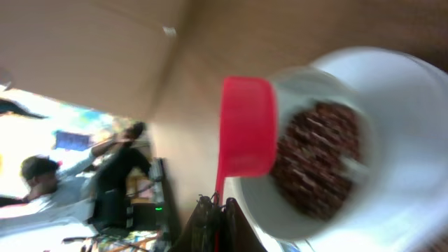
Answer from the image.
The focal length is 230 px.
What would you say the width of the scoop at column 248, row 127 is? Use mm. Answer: 25 mm wide.
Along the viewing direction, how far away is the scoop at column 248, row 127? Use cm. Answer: It's 9.9 cm away.
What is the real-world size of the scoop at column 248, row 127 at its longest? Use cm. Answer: 4.7 cm or so.
